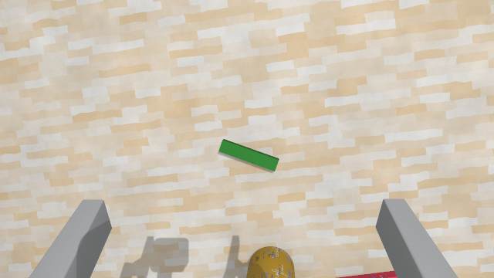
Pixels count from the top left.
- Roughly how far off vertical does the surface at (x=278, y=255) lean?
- Roughly 0 deg.
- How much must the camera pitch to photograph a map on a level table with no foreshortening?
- Roughly 8 deg.
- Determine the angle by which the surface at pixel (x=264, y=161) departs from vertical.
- Roughly 90 deg.
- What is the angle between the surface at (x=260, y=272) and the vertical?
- Roughly 0 deg.
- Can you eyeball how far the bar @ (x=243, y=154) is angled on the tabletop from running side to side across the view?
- Roughly 19 deg.
